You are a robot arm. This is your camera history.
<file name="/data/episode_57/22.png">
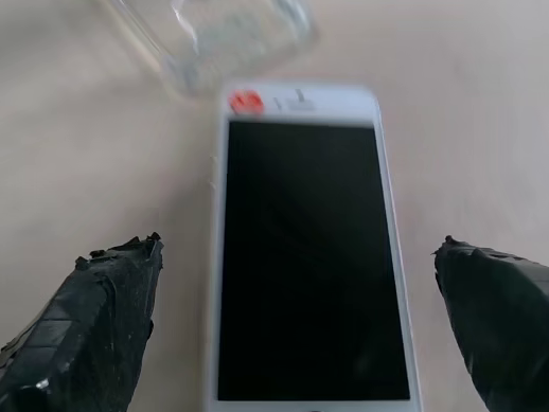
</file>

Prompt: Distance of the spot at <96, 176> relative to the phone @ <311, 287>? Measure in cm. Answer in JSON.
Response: {"answer_cm": 7.2}

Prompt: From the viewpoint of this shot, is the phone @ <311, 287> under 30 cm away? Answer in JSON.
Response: {"answer": true}

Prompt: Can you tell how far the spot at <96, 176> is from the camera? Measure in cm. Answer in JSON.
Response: {"answer_cm": 12.5}

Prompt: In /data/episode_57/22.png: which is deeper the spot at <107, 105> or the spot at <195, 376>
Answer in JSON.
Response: {"answer": "spot at <107, 105>"}

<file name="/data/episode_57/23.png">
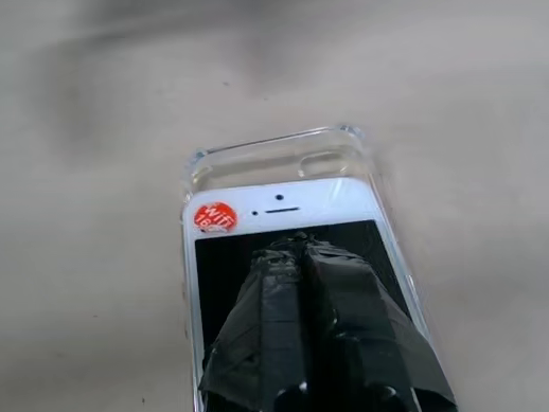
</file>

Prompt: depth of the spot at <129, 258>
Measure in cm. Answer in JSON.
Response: {"answer_cm": 11.7}

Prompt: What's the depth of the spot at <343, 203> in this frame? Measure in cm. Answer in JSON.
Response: {"answer_cm": 12.2}

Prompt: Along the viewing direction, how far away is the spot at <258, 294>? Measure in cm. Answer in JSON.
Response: {"answer_cm": 6.9}

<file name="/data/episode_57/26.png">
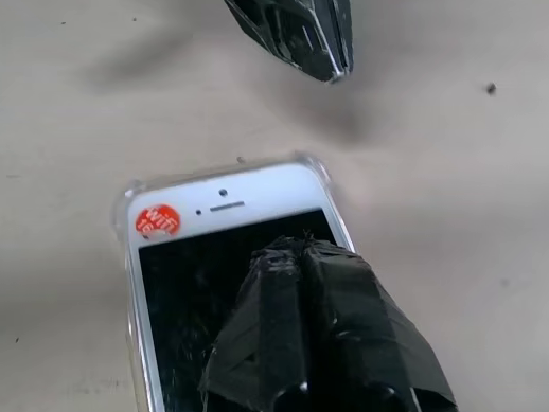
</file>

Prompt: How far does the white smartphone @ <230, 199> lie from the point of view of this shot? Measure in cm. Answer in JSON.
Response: {"answer_cm": 11.4}

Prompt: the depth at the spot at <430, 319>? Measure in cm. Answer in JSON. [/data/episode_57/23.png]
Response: {"answer_cm": 10.6}

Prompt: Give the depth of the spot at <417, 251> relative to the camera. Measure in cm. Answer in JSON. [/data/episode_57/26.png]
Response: {"answer_cm": 11.0}

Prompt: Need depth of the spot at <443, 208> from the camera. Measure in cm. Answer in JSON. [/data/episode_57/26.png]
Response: {"answer_cm": 11.7}

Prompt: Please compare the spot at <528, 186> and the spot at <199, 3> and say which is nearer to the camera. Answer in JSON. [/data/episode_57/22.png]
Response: {"answer": "spot at <528, 186>"}

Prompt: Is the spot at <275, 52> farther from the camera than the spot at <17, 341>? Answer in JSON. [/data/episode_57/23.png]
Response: {"answer": true}

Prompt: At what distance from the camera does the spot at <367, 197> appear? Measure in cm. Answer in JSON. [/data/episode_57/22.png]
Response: {"answer_cm": 12.3}

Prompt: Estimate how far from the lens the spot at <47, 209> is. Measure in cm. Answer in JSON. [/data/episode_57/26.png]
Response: {"answer_cm": 10.6}

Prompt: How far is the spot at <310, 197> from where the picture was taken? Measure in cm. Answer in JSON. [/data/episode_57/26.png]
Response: {"answer_cm": 11.6}

